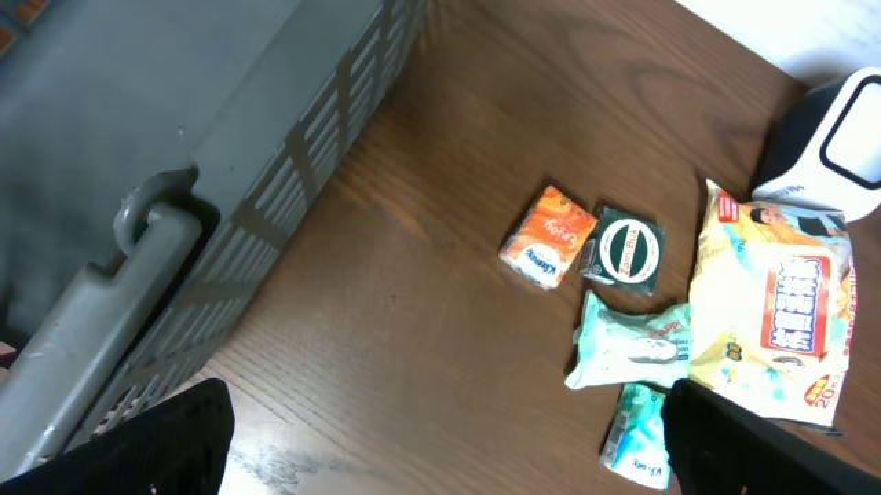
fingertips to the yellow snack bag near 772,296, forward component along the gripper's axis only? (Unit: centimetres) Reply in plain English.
25.1 cm along the approach axis.
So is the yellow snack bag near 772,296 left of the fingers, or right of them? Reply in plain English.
Hmm, right.
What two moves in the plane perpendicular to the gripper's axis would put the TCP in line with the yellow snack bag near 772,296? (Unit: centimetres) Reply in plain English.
Go 28.1 cm right and 13.1 cm down.
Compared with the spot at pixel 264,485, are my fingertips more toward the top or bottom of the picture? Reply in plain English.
The fingertips are closer to the top edge than the spot at pixel 264,485.
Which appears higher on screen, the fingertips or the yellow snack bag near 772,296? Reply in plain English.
The yellow snack bag near 772,296 is higher in the photo.
